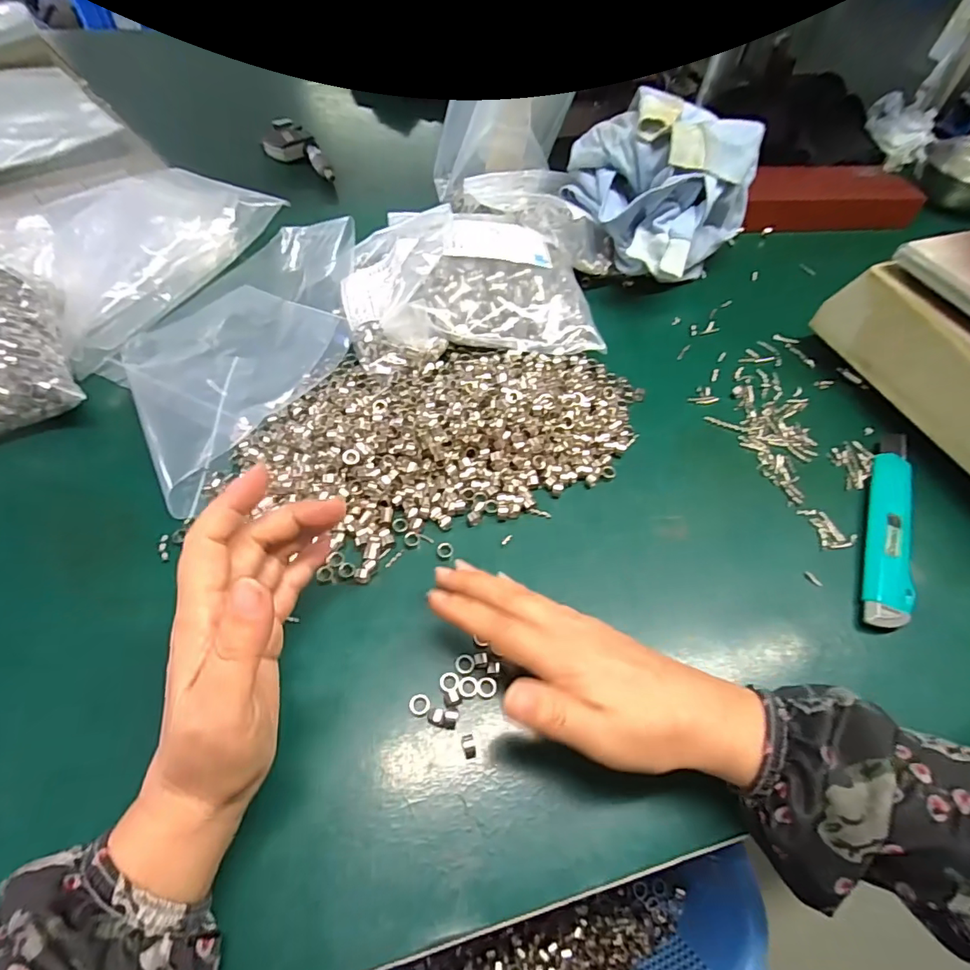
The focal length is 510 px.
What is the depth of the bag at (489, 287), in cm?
44.0
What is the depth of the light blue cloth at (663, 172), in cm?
47.6
